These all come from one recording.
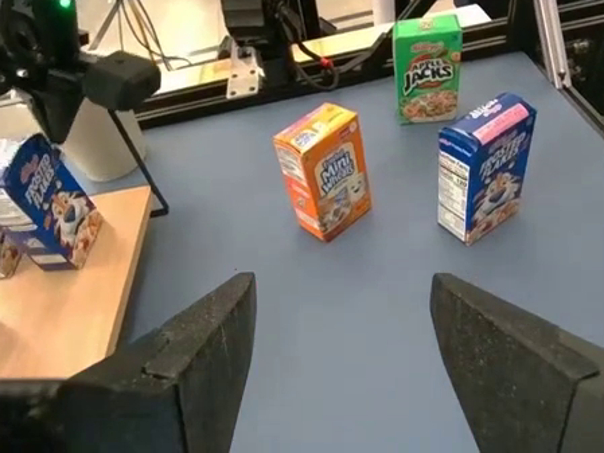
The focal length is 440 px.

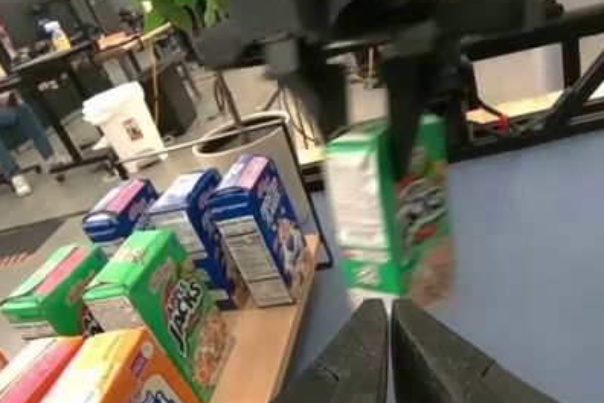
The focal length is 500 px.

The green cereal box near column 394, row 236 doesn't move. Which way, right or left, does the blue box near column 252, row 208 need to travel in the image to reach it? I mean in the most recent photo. Right.
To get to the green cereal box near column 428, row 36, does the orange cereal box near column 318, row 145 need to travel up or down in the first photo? Up.
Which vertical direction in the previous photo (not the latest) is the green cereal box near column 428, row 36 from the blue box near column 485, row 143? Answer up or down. Up.
